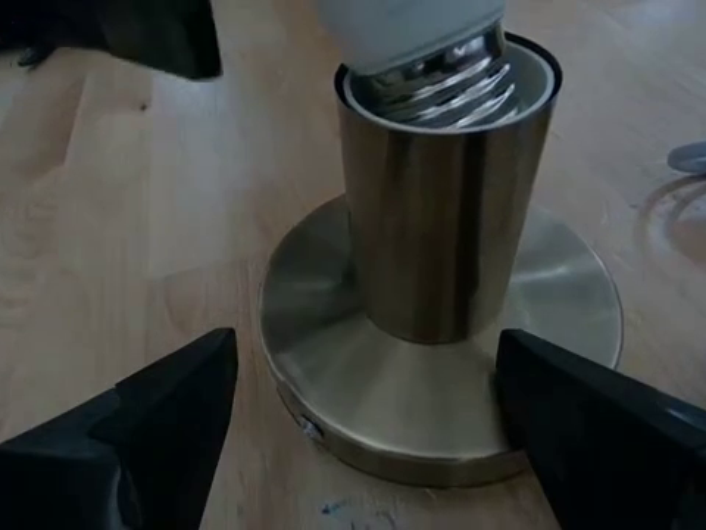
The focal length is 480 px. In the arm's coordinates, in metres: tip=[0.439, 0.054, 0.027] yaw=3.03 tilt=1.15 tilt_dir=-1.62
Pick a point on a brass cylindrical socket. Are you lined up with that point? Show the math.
Brass cylindrical socket: at (443, 208)
Where the gripper would land if lowered straight down: (378, 393)
Offset right in the picture ~ 0.018 m
Offset up in the picture ~ 0.014 m
Picture right, in the arm's axes = (cos(yaw), sin(yaw)) = (cos(3.03), sin(3.03)) = (-0.994, 0.111)
Picture up, in the arm's axes = (-sin(yaw), cos(yaw)) = (-0.111, -0.994)
Move = offset right * picture right + offset up * picture up = 0.018 * (-0.994, 0.111) + 0.014 * (-0.111, -0.994) = (-0.019, -0.012) m
New position = tip + move = (0.439, 0.054) + (-0.019, -0.012) = (0.420, 0.042) m
Distance to move = sqrt((-0.019)**2 + (-0.012)**2) = 0.022 m
Lined up (within 0.02 m)? 0.022 >= 0.02, so no
